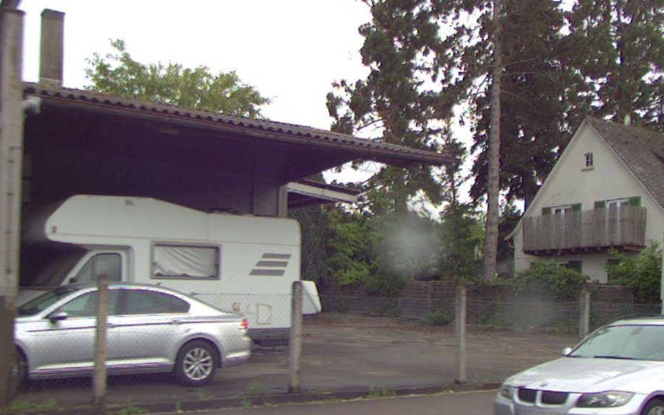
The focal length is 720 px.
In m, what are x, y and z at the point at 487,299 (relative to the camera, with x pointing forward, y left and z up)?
(33.47, -6.98, -4.08)

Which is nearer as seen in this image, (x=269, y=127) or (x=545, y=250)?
(x=269, y=127)

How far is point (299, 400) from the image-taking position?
9388 millimetres

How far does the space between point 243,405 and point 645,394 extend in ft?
14.7

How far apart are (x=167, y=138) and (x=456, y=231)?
3896 cm

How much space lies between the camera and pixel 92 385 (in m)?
8.20

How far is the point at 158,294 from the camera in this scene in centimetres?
867

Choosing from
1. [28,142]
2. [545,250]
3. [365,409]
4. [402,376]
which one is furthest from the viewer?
[545,250]

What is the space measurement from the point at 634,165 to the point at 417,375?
25708 mm

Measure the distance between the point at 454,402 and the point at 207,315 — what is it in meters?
3.67

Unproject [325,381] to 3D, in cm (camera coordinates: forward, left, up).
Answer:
(1031, 11, -242)

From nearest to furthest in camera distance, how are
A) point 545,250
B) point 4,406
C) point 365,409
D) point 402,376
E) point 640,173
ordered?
point 4,406 → point 365,409 → point 402,376 → point 640,173 → point 545,250

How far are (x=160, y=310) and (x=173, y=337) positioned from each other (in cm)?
41

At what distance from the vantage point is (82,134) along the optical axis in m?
14.1

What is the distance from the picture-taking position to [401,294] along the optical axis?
3657cm

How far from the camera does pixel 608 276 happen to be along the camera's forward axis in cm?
3128

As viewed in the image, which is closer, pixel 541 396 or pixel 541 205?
pixel 541 396

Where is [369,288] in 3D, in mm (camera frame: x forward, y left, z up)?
(37673, -1891, -4078)

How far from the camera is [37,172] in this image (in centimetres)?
1413

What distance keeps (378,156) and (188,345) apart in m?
5.45

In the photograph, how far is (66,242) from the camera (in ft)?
40.4

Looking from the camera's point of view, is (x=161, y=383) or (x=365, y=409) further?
(x=161, y=383)

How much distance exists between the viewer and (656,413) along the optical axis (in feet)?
24.9
